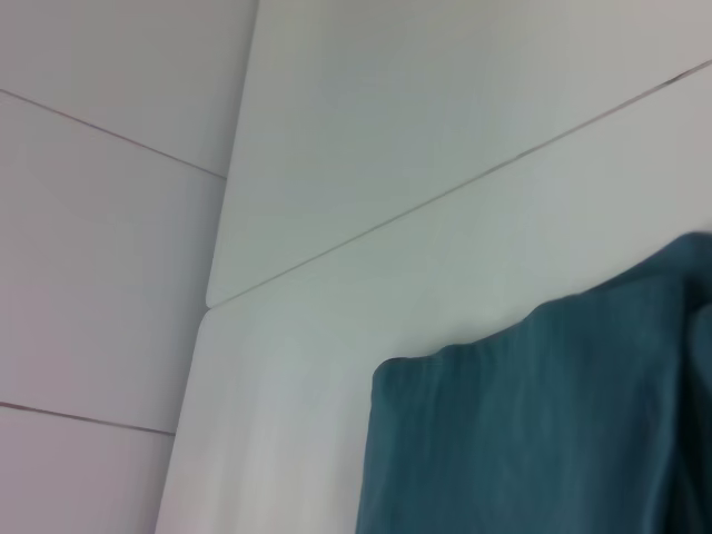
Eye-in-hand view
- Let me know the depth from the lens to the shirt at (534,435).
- 37.8 cm
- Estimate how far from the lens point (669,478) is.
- 30.2 cm
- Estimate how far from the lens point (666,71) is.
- 39.2 cm
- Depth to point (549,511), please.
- 35.5 cm
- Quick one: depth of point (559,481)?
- 35.4 cm
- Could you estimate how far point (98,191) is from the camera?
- 90.8 cm
